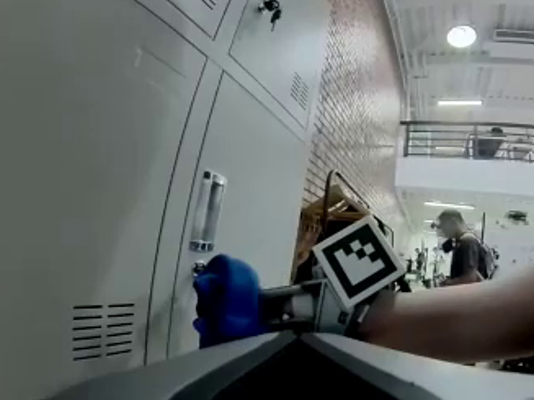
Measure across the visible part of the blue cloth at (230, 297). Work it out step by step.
Real span ≈ 6.2 cm
Opposite edges: (197, 303), (259, 293)
Apparent span = √((259 - 197)² + (303 - 293)²) = 63 px
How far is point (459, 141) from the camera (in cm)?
433.9
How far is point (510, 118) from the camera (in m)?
3.99
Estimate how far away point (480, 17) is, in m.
2.85
